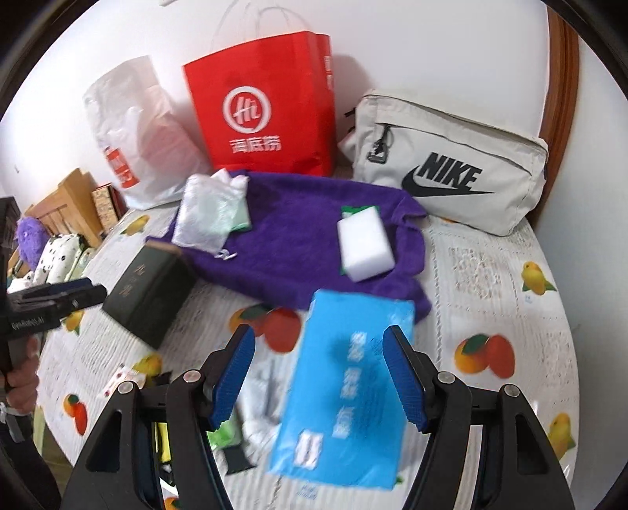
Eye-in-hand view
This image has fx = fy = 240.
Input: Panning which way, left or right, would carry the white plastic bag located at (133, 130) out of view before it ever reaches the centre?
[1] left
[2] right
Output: 2
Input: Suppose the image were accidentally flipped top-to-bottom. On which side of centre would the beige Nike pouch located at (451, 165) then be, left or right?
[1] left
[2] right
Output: 2
